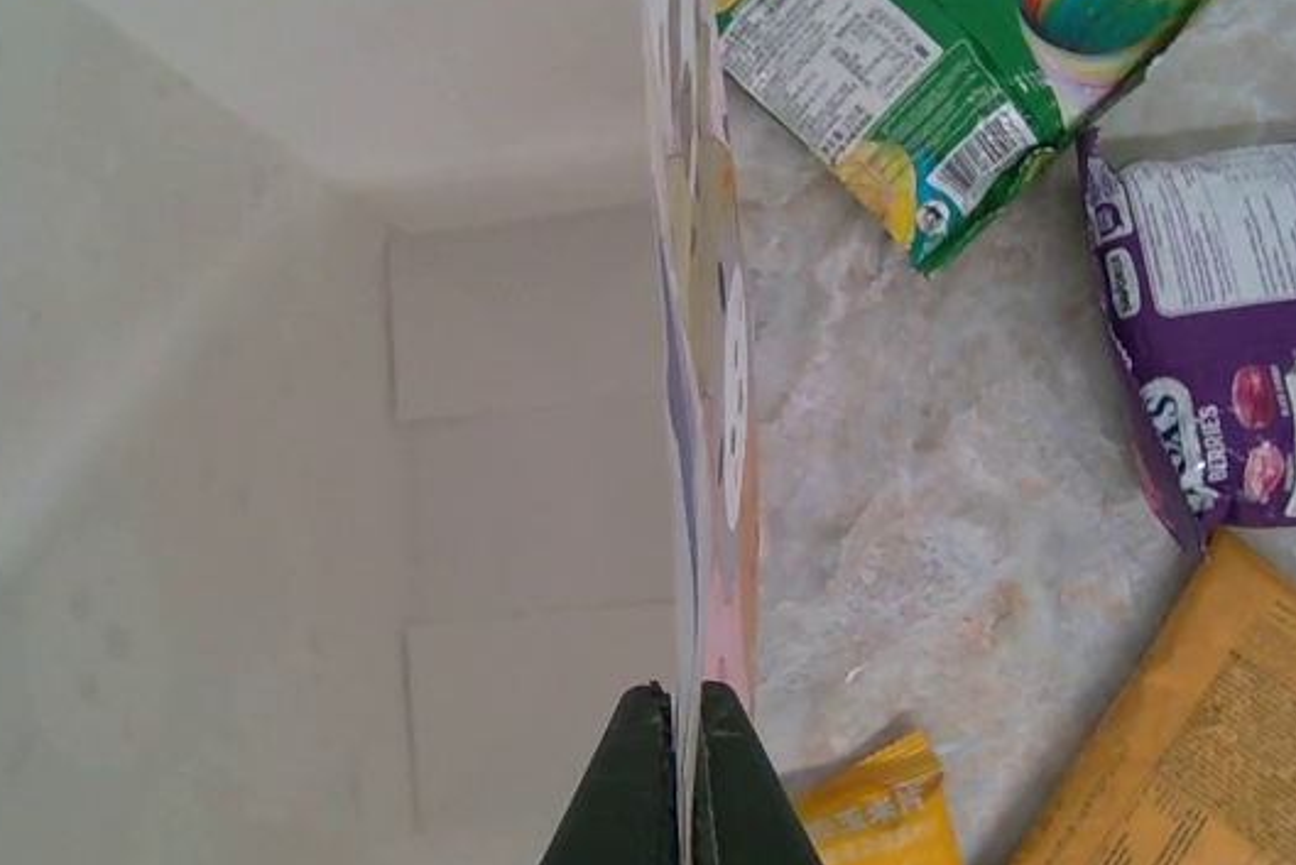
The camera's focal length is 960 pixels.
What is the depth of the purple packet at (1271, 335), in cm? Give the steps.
Physical size ≈ 11.9 cm
Edges: (1265, 147), (1279, 526)
Apparent size = sqrt((1279 - 1265)^2 + (526 - 147)^2) = 379 px
Distance = focal length * physical size / apparent size = 960 * 11.9 / 379 = 30.1 cm
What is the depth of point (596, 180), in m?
0.313
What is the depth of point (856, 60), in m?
0.301
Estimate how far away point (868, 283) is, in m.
0.326
